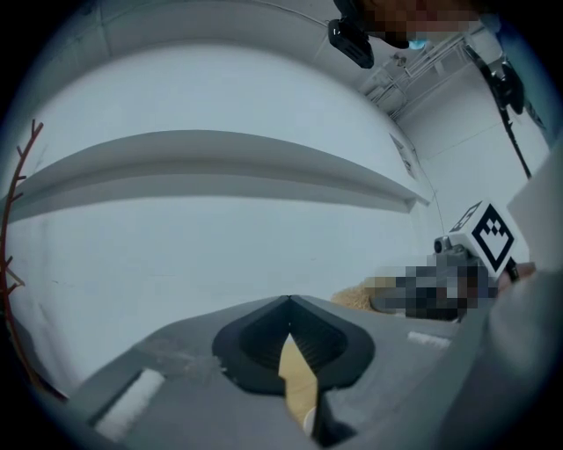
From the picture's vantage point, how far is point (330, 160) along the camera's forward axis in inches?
20.98

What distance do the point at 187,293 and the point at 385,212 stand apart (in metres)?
1.266

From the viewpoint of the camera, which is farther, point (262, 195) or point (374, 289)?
point (262, 195)

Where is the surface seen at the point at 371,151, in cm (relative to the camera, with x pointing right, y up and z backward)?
(54.1, 45.7, -66.3)

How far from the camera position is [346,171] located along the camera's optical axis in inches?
24.66

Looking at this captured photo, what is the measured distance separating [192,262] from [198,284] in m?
0.076

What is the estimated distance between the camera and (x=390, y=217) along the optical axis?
894 millimetres

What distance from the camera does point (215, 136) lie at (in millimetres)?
348

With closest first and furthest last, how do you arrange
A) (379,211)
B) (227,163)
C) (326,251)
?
1. (227,163)
2. (326,251)
3. (379,211)

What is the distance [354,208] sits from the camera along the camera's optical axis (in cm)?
72.3

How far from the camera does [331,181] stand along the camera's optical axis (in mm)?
684

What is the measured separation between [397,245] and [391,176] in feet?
1.805

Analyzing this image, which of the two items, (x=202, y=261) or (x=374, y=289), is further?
(x=202, y=261)

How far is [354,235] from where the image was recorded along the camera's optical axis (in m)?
0.680

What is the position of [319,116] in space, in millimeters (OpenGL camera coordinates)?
(180, 541, -533)

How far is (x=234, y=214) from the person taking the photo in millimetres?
465

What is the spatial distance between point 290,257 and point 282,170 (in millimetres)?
384

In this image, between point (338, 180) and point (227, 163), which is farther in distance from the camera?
point (338, 180)

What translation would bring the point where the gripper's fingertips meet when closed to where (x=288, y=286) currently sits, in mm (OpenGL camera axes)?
(14, -184, -379)

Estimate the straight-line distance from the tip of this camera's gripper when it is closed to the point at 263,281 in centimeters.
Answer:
38.7

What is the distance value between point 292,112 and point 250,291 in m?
0.731

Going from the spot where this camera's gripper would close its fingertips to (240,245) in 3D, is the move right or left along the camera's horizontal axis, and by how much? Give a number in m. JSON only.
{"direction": "left", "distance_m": 0.158}

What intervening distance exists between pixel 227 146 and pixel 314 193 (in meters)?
0.427

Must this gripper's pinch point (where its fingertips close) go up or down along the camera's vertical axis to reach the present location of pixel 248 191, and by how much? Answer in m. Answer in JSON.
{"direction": "up", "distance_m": 0.190}

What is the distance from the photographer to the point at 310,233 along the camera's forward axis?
57.0 cm

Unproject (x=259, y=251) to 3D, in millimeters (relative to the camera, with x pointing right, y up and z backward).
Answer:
(-85, -94, -475)

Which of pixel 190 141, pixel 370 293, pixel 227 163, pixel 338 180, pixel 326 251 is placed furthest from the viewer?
pixel 338 180
